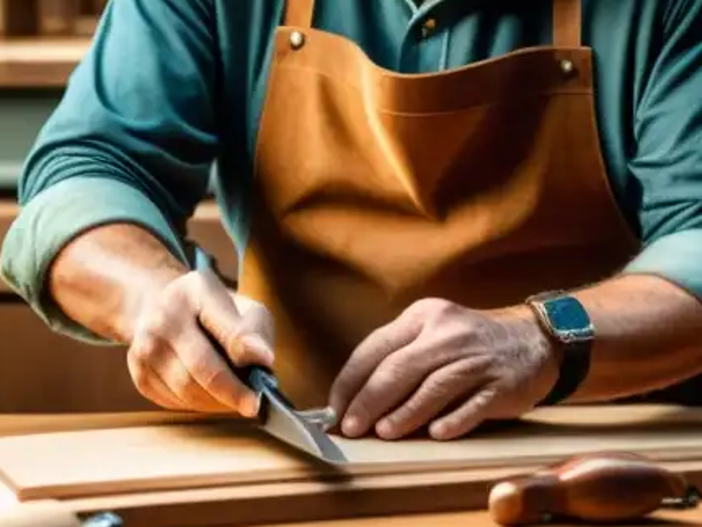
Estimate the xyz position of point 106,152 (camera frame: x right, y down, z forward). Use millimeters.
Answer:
(-261, -119, 2501)

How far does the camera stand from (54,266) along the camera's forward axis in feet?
7.68

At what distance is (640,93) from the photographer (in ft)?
8.28

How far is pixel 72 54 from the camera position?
13.1 feet

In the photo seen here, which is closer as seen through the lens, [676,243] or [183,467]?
[183,467]

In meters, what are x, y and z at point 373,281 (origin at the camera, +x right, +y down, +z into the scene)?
(0.02, 0.02, 2.64)

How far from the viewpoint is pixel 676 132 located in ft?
8.01

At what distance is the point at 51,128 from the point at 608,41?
61cm

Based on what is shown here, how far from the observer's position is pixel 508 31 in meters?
2.56

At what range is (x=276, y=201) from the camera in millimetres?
2664

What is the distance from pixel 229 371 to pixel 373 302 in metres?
0.68

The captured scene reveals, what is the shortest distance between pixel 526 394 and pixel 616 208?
58 cm

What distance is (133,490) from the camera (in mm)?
1823

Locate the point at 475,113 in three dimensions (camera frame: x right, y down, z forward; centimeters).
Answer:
(14, -16, 253)

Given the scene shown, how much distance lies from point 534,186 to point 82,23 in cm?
190

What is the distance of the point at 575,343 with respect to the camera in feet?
6.99

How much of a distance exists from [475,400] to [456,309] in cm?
9

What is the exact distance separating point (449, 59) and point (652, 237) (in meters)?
0.31

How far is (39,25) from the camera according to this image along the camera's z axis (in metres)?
4.23

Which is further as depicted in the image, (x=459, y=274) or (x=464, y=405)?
(x=459, y=274)
